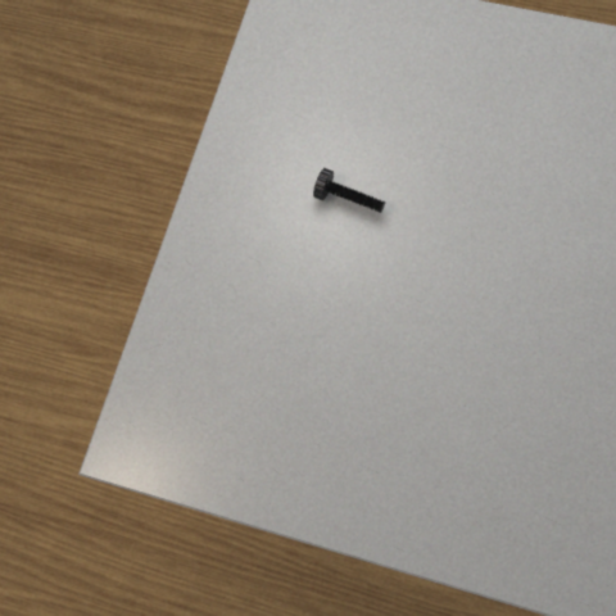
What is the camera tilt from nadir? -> 15°
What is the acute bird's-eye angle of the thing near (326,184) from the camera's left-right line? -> 24°
